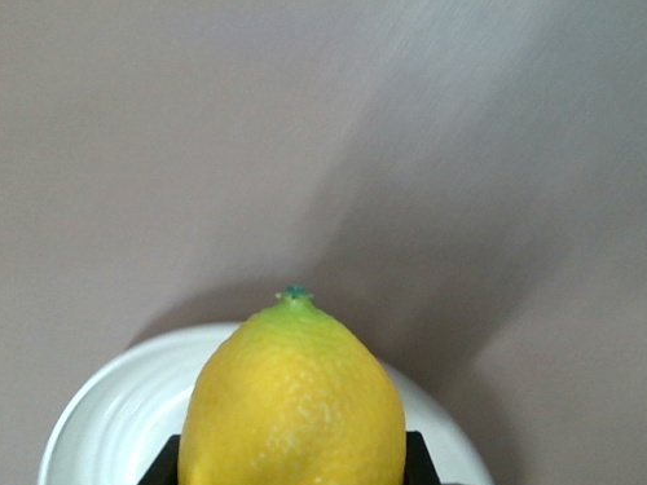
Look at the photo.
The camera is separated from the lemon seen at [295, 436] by 108 mm.
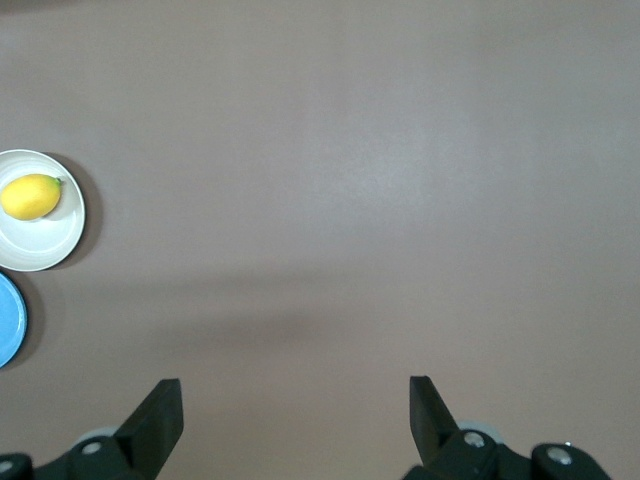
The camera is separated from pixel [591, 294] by 637 mm.
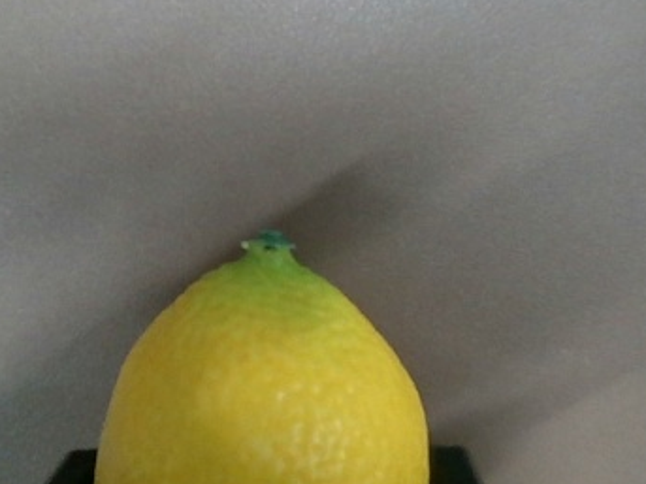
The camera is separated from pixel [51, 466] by 170 mm.
